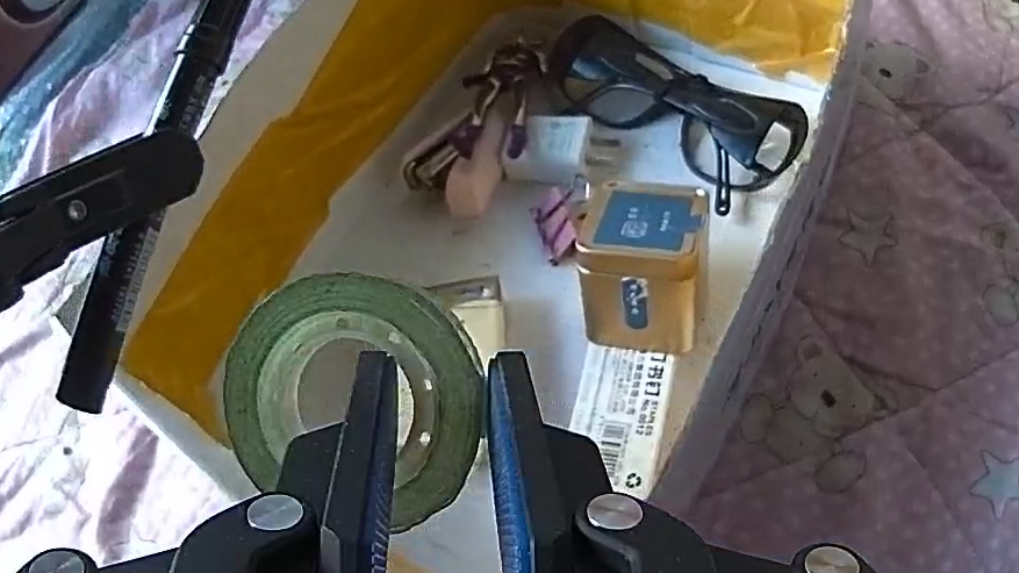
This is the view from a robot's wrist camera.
Does the gold tin at pixel (638, 233) measure wider than 9 cm across?
No
How far from the camera would you say the green tape roll is?
About 13.0 cm
Looking at this photo, what's the depth of the gold tin at pixel (638, 233)?
About 26.4 cm
